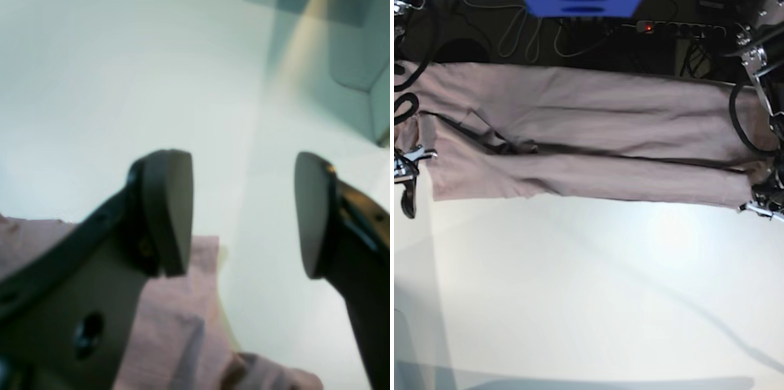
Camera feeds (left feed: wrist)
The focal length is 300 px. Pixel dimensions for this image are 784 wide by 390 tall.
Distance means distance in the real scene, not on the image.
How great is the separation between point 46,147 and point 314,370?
306 millimetres

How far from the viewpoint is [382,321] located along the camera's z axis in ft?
0.212

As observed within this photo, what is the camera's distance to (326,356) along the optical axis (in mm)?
222

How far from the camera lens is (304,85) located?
0.380m

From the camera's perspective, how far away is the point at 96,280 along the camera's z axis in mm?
75

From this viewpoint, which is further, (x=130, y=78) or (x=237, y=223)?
(x=130, y=78)

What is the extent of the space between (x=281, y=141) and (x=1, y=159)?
0.275m

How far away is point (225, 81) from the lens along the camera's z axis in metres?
0.372

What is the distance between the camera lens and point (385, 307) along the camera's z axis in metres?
0.063

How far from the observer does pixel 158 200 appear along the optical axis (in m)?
0.085

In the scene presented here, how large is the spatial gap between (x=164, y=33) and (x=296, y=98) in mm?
199

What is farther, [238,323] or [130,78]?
[130,78]

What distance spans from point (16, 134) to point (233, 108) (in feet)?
0.724

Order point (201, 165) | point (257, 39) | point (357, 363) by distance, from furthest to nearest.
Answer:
point (257, 39)
point (201, 165)
point (357, 363)

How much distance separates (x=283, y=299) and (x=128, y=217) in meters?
0.200

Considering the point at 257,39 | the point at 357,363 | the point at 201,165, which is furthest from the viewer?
the point at 257,39

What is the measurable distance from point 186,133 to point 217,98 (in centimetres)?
6.7

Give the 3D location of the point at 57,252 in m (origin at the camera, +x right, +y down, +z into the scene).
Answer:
(-0.031, 0.013, 0.074)

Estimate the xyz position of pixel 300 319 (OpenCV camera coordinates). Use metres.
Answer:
(0.088, 0.104, 0.235)

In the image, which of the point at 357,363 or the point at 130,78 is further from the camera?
the point at 130,78

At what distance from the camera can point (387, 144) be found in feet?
1.084

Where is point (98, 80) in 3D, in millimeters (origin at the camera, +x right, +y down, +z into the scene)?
(-105, -128, 355)

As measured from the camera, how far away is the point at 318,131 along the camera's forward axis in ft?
1.120
